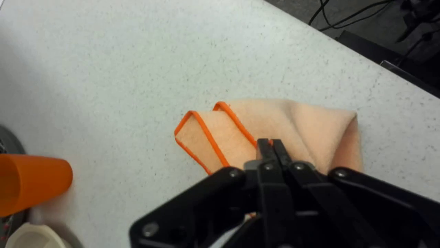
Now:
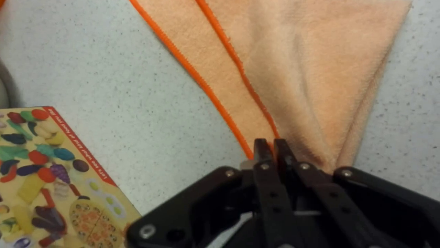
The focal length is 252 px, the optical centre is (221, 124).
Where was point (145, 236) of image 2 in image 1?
on the gripper
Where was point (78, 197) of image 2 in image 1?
out of view
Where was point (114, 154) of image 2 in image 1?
out of view
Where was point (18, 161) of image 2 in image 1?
out of view
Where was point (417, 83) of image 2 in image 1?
hidden
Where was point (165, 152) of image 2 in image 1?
out of view
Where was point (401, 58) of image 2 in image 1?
hidden
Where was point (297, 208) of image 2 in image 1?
on the gripper
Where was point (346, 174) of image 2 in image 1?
on the gripper
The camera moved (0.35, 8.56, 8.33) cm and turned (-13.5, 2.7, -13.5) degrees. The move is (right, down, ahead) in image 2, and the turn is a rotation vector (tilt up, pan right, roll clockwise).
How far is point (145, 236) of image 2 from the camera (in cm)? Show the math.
In image 1: it moves with the camera, so can't triangulate
Depth ≈ 8.3 cm
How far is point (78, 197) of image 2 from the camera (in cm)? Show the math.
In image 1: out of view, so can't triangulate
Depth ≈ 22.2 cm
